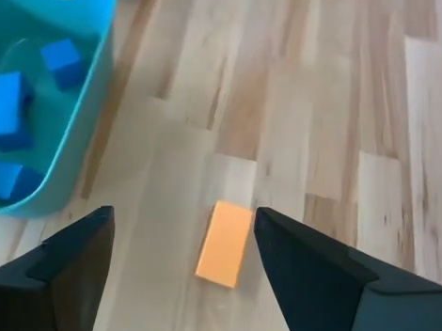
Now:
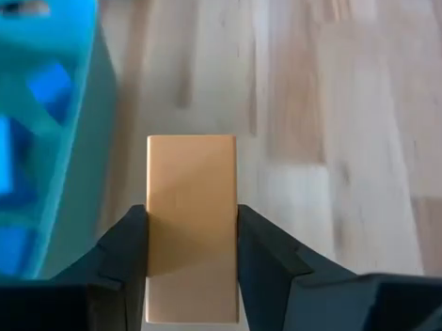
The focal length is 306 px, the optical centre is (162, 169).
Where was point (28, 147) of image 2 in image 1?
[30, 104]
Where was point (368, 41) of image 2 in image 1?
[304, 80]
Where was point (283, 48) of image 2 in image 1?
[245, 70]
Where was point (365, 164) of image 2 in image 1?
[282, 165]
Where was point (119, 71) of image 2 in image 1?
[116, 60]
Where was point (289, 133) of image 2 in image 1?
[235, 134]
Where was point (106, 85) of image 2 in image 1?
[106, 68]
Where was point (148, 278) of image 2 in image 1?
moved
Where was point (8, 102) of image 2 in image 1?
[18, 64]
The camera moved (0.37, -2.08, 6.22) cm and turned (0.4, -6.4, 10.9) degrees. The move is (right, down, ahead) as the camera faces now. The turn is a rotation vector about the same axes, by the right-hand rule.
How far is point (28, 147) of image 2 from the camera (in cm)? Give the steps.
Same point in image 1: (30, 104)
Lens distortion: small
Without the rotation = (30, 104) rotated by (-0.4, 6.4, -10.9) degrees = (60, 131)
Parallax in x = 60 − 28 = 32 px
Pixels from centre = 60 − 162 = -102 px
Depth = (focal length × move right − pixels from centre × move ahead) / parallax = (306 × 0.37 − (-102) × 6.22) / 32 = (113.22 − (-634.44)) / 32 = 747.66 / 32 = 23.4 cm
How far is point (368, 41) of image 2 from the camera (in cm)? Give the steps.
Same point in image 1: (304, 80)
Lens distortion: small
Without the rotation = (304, 80) rotated by (-0.4, 6.4, -10.9) degrees = (327, 47)
Parallax in x = 327 − 368 = -41 px
Pixels from centre = 327 − 162 = 165 px
Depth = (focal length × move right − pixels from centre × move ahead) / parallax = (306 × 0.37 − 165 × 6.22) / (-41) = (113.22 − 1026.3) / (-41) = -913.08 / (-41) = 22.3 cm
